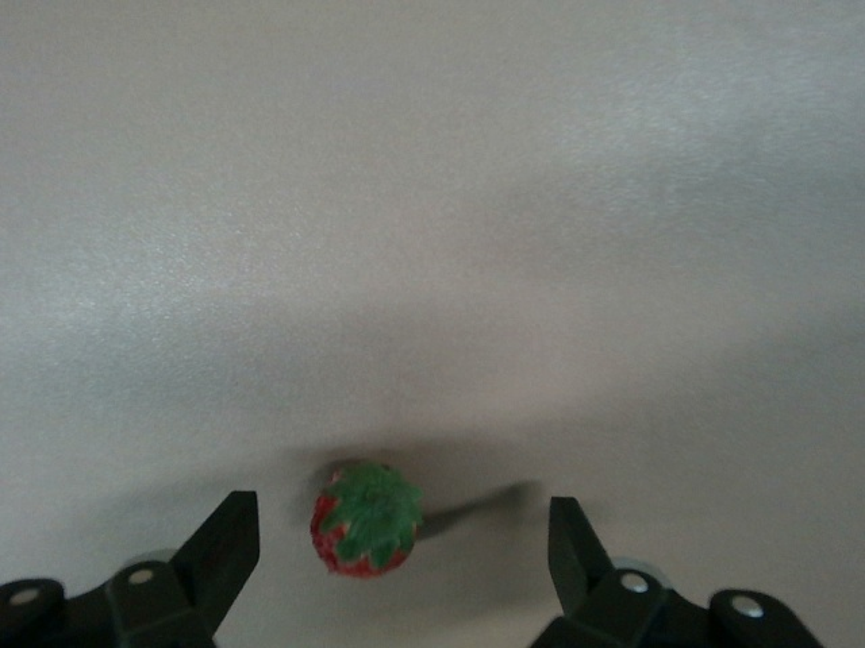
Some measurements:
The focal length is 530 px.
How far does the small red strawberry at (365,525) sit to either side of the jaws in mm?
left 9
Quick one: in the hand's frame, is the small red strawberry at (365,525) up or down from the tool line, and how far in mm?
up 12
